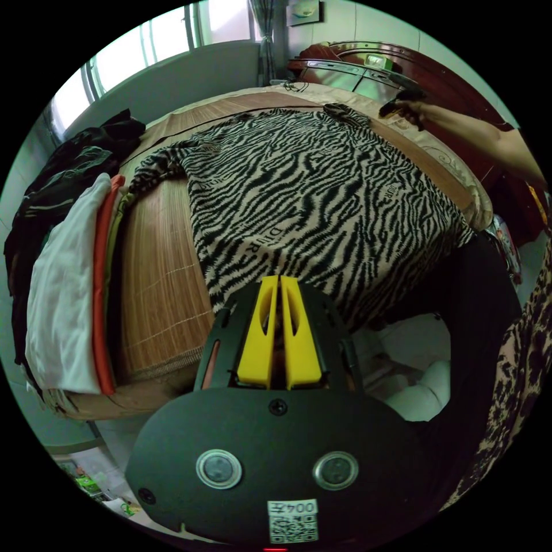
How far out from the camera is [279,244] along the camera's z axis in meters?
0.282

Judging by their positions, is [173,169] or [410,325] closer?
[173,169]

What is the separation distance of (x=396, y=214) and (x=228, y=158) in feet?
1.631

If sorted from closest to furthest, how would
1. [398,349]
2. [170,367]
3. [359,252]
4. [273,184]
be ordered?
[170,367] < [359,252] < [273,184] < [398,349]

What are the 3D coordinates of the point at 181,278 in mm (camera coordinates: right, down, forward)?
(-175, -5, 262)

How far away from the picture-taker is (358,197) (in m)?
0.328

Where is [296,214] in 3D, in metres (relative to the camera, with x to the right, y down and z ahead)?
(0.036, -0.133, 0.308)

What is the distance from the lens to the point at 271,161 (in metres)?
0.385

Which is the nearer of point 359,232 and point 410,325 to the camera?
point 359,232

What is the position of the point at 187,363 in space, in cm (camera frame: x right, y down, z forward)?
(-14.3, 12.7, 21.0)

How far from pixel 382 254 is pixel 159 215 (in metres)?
0.516

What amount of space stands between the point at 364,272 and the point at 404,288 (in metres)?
0.154

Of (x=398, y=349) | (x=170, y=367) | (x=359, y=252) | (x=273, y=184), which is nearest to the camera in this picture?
(x=170, y=367)

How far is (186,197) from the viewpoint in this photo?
0.346 metres

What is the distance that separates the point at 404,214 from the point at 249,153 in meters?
0.473

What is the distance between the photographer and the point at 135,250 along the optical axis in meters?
0.293

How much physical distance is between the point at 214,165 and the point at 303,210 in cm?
31.8

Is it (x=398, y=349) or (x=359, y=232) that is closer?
(x=359, y=232)

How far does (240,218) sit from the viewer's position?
309 mm

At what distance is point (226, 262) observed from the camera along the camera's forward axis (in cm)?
27.1

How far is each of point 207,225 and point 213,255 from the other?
0.242 feet

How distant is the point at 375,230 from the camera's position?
11.57 inches

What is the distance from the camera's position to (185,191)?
0.358m
